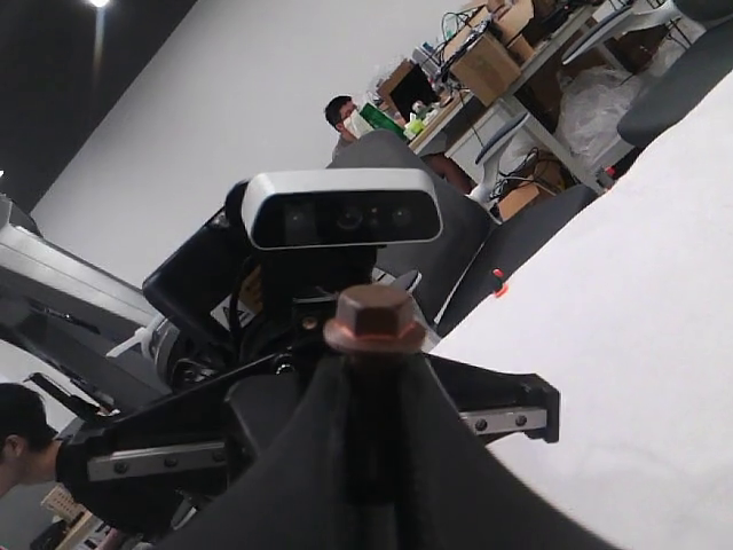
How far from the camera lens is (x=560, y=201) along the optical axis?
5.013ft

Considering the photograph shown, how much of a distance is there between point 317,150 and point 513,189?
1.619 metres

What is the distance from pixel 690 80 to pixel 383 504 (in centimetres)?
154.5

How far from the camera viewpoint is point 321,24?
134.48 inches

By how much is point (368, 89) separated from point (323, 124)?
1.189 ft

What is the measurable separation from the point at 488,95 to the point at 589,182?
545mm

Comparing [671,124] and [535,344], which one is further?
[671,124]

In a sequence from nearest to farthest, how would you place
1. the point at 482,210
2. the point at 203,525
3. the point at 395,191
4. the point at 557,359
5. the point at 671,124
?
the point at 203,525 → the point at 395,191 → the point at 557,359 → the point at 671,124 → the point at 482,210

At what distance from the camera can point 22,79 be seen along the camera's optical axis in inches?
143.48

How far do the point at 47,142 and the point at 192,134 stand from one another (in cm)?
102.6

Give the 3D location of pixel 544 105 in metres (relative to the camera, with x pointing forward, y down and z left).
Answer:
(2.434, -0.615, -0.743)

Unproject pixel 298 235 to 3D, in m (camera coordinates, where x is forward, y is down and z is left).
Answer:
(0.194, -0.005, 0.026)

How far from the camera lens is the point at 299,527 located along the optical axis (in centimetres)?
6.4

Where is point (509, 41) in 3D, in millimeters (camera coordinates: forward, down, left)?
(2082, -762, -504)

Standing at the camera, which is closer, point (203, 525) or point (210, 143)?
point (203, 525)

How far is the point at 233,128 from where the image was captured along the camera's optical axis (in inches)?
142.69

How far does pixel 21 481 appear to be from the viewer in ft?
5.248

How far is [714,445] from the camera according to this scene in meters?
0.293

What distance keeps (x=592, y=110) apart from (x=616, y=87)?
0.127 meters

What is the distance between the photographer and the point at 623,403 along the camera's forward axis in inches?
14.42

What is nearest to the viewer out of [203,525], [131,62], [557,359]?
[203,525]

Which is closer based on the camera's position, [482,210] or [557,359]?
[557,359]

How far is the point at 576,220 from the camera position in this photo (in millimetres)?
621
